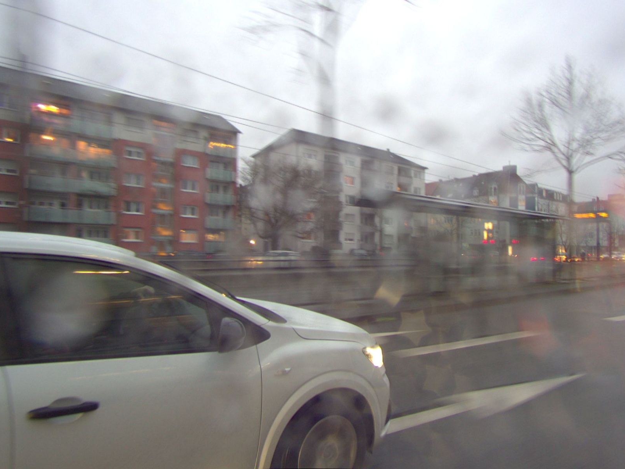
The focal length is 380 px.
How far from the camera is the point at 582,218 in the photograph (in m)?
19.8

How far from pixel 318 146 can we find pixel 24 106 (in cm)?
546

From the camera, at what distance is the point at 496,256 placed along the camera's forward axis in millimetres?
11833

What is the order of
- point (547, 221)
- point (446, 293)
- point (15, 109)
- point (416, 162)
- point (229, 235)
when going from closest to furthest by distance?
point (15, 109), point (446, 293), point (547, 221), point (229, 235), point (416, 162)

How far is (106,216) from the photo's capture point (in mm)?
36504

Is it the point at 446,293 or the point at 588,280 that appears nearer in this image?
the point at 446,293

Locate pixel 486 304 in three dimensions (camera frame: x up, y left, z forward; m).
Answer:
(-1.58, -4.08, 9.04)

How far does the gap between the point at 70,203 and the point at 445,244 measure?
3536 cm

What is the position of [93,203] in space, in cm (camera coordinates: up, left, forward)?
(288, 2106, 3704)

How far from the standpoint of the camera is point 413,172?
2576 inches

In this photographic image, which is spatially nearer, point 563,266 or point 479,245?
point 479,245

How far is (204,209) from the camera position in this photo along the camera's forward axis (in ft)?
140

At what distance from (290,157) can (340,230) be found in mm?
12179

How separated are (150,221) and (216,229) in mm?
7606

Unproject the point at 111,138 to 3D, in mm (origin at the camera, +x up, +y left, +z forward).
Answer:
(8838, 19442, 37166)

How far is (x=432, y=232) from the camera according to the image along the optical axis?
1101 cm

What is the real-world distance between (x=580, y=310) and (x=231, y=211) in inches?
1552

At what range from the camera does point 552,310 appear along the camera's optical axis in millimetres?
8735

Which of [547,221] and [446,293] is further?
[547,221]

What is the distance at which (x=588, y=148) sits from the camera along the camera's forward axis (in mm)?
14699

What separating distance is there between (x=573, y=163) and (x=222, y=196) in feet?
114

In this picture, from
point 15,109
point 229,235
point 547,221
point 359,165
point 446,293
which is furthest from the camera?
point 359,165

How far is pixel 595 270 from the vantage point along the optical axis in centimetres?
1708
